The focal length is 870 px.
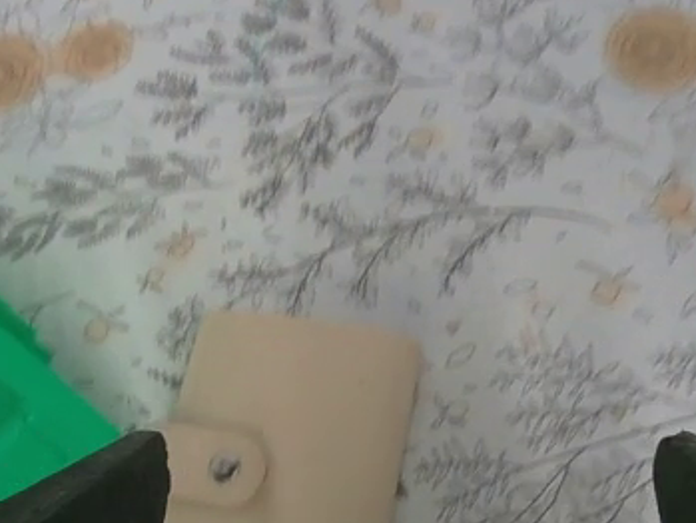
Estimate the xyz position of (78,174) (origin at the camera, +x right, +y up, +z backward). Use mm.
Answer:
(-102, 32, -341)

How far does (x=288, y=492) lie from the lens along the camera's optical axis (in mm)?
254

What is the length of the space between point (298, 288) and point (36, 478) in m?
0.105

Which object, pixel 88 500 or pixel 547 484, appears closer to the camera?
pixel 88 500

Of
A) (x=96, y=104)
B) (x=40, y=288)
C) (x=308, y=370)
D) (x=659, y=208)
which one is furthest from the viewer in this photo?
(x=96, y=104)

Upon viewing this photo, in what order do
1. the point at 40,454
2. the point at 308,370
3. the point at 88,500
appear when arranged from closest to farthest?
1. the point at 88,500
2. the point at 40,454
3. the point at 308,370

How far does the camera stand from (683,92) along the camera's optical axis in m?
0.318

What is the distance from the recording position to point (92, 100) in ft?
1.170

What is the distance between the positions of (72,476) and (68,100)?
0.266 meters

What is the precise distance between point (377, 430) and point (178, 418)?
6.3 cm

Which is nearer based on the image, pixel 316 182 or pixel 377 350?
pixel 377 350

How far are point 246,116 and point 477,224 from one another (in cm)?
10.1

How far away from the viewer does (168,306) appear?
31.0 cm

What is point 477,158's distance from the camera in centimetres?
31.8

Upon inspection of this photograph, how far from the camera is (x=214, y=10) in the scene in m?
0.368

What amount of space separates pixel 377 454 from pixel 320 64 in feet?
0.534

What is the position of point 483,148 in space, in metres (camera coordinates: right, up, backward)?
(0.050, 0.041, -0.320)

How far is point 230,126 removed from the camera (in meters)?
0.341

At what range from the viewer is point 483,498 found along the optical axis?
0.862 ft

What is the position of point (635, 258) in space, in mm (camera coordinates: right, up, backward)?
(99, 1, -291)

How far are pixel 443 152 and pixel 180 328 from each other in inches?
4.49

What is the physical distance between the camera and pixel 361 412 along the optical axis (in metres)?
0.263

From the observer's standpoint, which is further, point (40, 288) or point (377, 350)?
point (40, 288)
